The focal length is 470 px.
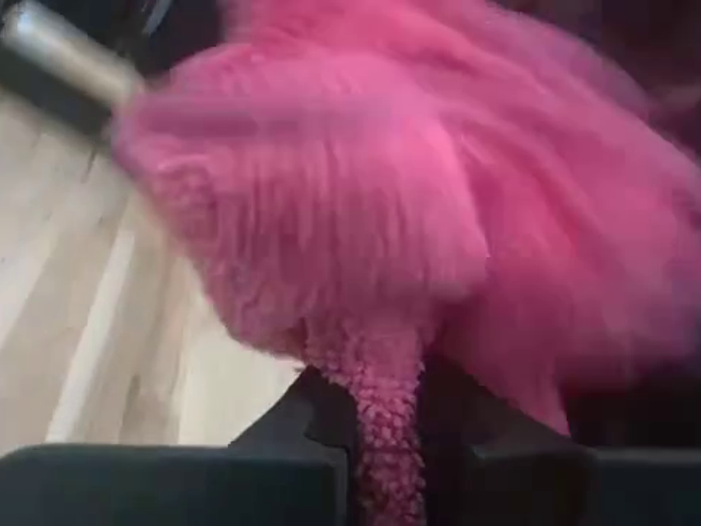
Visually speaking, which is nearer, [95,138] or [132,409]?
[132,409]

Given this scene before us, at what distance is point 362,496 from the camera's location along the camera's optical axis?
71 millimetres

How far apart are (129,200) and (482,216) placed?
0.440 meters

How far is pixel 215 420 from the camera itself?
37.1 cm

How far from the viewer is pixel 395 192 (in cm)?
7.7

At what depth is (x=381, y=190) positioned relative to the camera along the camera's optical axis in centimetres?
7.7

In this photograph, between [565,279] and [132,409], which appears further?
[132,409]

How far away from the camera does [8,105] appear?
411 millimetres

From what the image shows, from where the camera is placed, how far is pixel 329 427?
2.44 inches

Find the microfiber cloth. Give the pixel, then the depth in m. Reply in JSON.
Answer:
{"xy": [438, 263], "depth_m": 0.079}

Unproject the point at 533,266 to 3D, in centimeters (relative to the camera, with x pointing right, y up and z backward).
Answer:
(3.4, -0.1, -9.0)

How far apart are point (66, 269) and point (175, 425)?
14.8cm

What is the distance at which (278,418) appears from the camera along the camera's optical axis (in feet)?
0.210

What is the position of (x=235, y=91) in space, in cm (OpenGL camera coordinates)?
(-1.9, 2.9, -7.9)

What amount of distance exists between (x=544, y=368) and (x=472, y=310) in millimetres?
22

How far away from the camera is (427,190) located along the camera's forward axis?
0.079m

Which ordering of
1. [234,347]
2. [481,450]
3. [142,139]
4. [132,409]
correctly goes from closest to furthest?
[481,450] → [142,139] → [132,409] → [234,347]
